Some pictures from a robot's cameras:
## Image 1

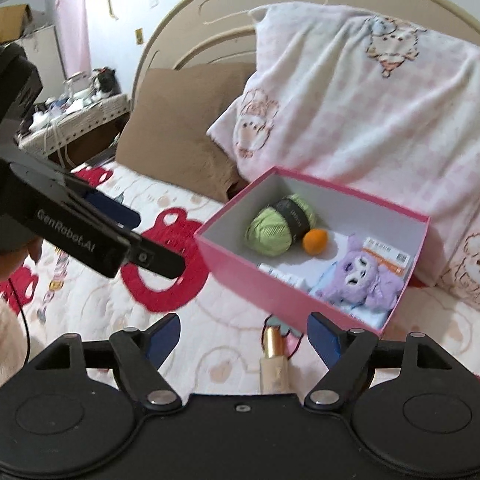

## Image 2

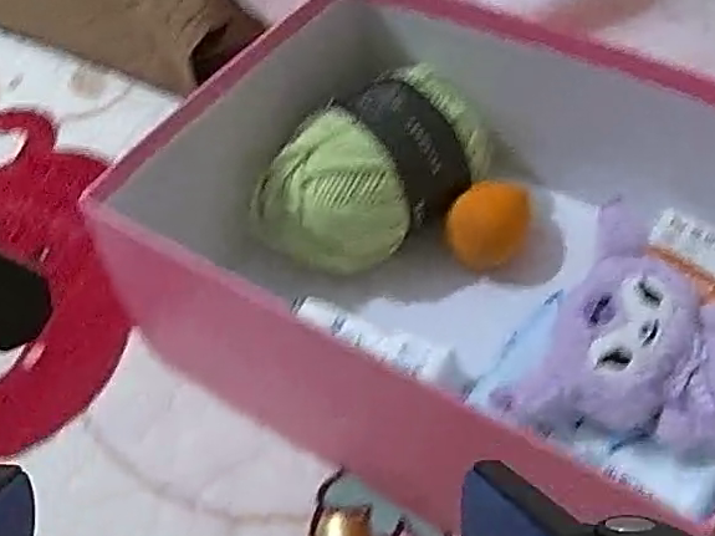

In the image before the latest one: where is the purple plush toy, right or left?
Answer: right
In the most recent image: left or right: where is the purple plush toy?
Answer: right
